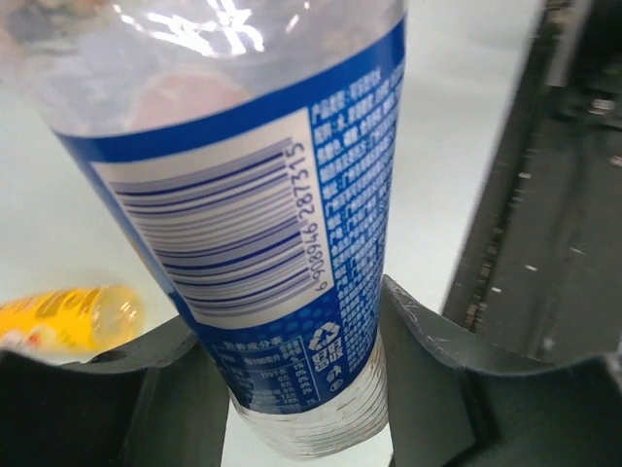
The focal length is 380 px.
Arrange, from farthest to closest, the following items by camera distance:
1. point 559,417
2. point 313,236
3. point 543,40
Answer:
point 543,40 → point 313,236 → point 559,417

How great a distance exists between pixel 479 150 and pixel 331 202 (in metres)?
0.372

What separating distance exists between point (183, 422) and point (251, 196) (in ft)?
0.176

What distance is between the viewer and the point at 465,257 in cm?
37.0

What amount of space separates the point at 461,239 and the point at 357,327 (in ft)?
1.042

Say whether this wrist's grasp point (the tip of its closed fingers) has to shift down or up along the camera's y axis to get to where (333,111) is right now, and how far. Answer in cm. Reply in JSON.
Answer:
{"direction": "up", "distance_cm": 3.5}

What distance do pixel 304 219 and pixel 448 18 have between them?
448 millimetres

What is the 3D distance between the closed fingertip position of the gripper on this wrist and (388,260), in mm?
245

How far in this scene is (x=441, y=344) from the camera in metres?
0.081

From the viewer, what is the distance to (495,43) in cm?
39.8

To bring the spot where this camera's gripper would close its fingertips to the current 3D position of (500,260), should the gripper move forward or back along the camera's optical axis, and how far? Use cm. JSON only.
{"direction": "forward", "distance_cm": 21.1}

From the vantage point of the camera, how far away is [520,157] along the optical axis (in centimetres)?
37.4

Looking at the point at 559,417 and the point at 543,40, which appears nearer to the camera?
the point at 559,417

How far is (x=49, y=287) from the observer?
0.449 meters

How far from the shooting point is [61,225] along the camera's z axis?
1.508ft

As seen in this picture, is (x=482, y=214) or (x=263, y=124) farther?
(x=482, y=214)

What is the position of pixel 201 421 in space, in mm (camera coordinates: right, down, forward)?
(-27, 44, 90)

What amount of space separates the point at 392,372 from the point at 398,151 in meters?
0.319

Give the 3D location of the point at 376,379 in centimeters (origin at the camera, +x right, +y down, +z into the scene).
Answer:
(1.8, 4.2, 11.1)

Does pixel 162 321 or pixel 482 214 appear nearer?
pixel 482 214

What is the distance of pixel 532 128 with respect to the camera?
1.239ft

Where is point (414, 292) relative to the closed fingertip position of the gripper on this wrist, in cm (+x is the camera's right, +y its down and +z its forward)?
(10.1, 3.7, 22.5)

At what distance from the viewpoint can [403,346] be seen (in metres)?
0.099

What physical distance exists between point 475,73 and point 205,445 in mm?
425

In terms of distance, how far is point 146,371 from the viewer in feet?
0.202

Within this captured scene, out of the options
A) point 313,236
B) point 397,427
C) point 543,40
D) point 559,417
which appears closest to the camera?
point 559,417

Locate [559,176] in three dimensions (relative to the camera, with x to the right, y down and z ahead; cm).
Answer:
(23.5, -5.7, 36.1)
